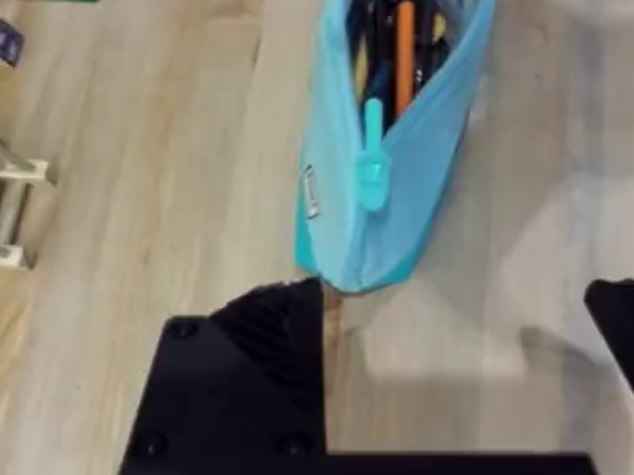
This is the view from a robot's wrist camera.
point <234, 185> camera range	42.2 cm
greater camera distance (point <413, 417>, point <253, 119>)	Point <253, 119>
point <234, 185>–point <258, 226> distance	3.8 cm
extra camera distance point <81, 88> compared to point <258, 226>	6.4 cm
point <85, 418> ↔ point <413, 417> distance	22.1 cm
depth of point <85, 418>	39.3 cm
